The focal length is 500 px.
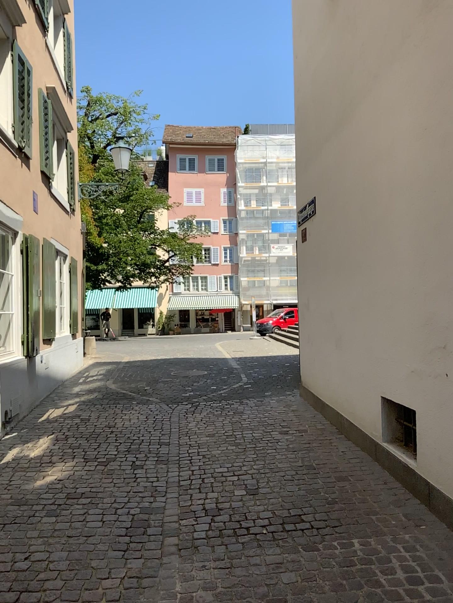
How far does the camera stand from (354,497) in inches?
137

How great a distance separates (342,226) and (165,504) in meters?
3.02

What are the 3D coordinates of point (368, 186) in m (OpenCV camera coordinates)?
(1.18, -0.96, 4.23)

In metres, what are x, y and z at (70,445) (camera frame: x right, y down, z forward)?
(-1.54, 1.43, 4.97)

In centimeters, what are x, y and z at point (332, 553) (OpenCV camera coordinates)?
(58, 140, 277)

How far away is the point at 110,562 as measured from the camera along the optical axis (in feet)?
9.07

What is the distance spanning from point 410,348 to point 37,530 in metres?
2.71

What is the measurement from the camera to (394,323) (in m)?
3.80

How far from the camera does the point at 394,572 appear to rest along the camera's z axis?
2570mm

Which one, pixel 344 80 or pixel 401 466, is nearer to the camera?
pixel 401 466

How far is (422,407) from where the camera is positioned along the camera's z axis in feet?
10.9

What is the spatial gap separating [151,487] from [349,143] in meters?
3.44

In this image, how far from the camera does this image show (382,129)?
388cm

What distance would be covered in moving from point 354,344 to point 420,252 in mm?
1534

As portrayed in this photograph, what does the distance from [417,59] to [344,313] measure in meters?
2.40

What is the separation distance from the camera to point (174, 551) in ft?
9.45

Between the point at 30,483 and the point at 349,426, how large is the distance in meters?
2.91

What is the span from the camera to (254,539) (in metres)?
2.97

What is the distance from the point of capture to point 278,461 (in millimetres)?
4285
